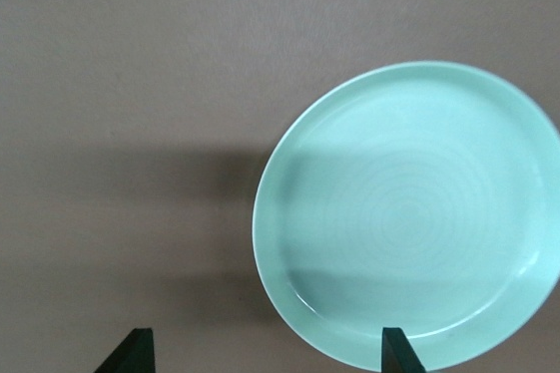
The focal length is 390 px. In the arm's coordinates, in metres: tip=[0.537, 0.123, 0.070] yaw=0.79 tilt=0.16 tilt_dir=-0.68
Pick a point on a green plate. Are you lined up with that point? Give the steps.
Green plate: at (416, 203)
Spot straight below the gripper: (273, 264)
Gap right in the image ≈ 0.088 m
Gap up in the image ≈ 0.034 m
Image right, in the arm's axes = (cos(yaw), sin(yaw)) = (cos(0.79), sin(0.79)) = (0.704, 0.710)
Image up, in the arm's axes = (-sin(yaw), cos(yaw)) = (-0.710, 0.704)
Move = gap right · image right + gap up · image up = 0.088 · (0.704, 0.710) + 0.034 · (-0.710, 0.704) = (0.038, 0.086) m
Goal = tip + move = (0.537, 0.123) + (0.038, 0.086) = (0.575, 0.209) m
Distance to move = √(0.038² + 0.086²) = 0.094 m
Lined up (within 0.02 m)? 0.094 ≥ 0.02, so no
